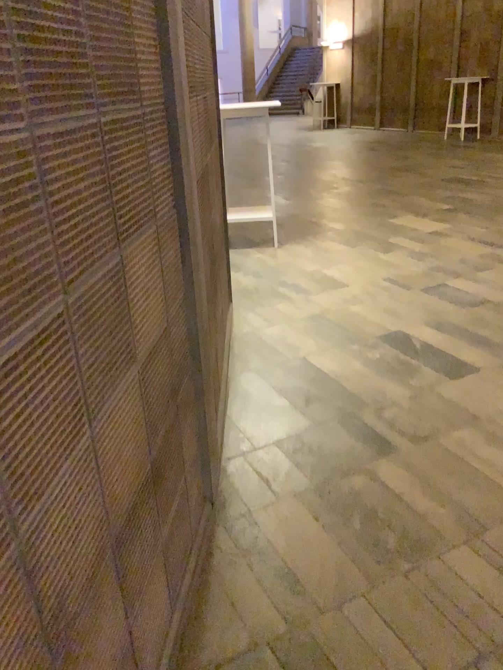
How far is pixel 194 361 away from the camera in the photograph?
174 cm

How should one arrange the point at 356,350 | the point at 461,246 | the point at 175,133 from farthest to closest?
1. the point at 461,246
2. the point at 356,350
3. the point at 175,133

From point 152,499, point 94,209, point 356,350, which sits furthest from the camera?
point 356,350

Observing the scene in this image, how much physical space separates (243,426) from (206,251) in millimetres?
905

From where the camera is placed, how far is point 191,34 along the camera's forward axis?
1.52m

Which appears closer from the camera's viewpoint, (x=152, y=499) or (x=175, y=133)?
(x=152, y=499)

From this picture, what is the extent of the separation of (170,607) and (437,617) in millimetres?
729

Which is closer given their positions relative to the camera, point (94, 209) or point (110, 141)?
point (94, 209)

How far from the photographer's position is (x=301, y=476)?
2.08 meters

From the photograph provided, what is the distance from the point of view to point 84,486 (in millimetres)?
946

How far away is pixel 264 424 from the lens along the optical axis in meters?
2.40

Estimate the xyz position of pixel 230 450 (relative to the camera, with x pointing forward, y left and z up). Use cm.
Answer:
(224, 8, -50)

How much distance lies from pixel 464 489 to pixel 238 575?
2.82ft

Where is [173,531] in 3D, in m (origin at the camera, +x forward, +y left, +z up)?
(1.54, 0.21, -0.56)

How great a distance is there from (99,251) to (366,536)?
1304 millimetres

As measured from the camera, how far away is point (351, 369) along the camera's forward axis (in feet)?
9.24

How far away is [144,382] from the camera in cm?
126

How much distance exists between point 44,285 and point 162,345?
24.7 inches

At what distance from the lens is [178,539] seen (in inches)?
62.2

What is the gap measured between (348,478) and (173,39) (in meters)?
1.54

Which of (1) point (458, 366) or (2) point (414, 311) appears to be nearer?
(1) point (458, 366)

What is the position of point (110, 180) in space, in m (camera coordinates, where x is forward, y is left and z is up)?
(1.05, 0.26, 0.28)

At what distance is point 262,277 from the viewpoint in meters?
4.18
